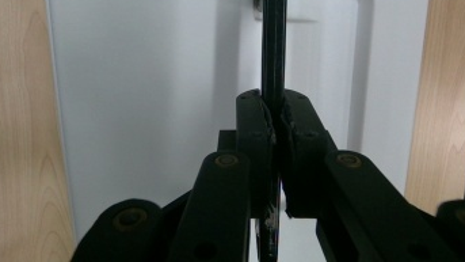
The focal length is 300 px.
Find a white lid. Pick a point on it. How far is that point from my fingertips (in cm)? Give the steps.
Where the fingertips would meet: pixel (269, 116), depth ≈ 11.2 cm
White lid: pixel (155, 59), depth ≈ 27.5 cm
Forward = object depth − fingertip depth = 27.5 − 11.2 = 16.3 cm
Right of the fingertips ≈ -9.4 cm
Down from the fingertips ≈ -4.4 cm
Distance = √(forward² + right² + down²) = √(16.3² + (-9.4)² + (-4.4)²) = 19.3 cm
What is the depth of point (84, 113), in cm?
27.0
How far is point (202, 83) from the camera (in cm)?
28.7
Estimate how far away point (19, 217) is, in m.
0.272
